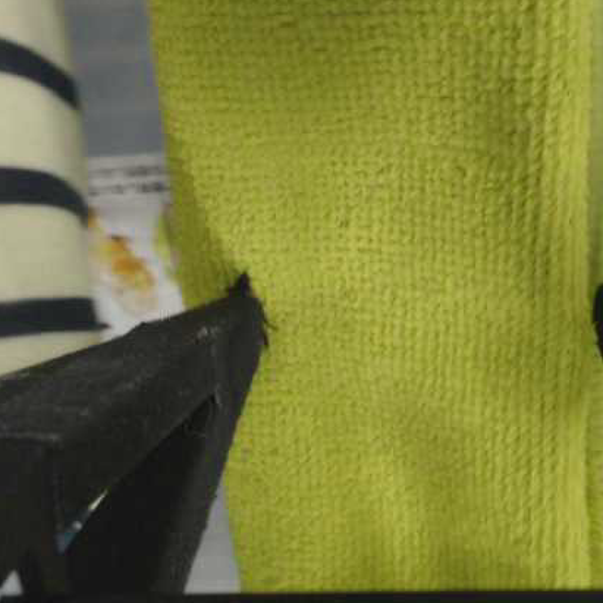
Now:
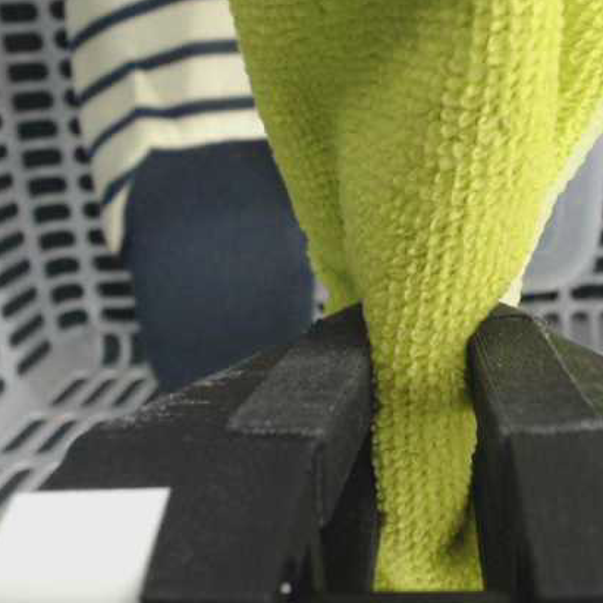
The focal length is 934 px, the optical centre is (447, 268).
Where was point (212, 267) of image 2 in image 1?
out of view
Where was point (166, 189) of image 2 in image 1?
out of view
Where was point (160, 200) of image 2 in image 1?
out of view
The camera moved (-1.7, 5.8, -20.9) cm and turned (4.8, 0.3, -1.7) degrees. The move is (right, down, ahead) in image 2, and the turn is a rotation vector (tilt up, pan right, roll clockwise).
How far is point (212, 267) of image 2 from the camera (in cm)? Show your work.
Match in image 1: out of view, so can't triangulate
Estimated depth ~ 32.9 cm
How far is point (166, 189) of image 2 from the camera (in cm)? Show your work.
Match in image 1: out of view, so can't triangulate
Estimated depth ~ 32.7 cm
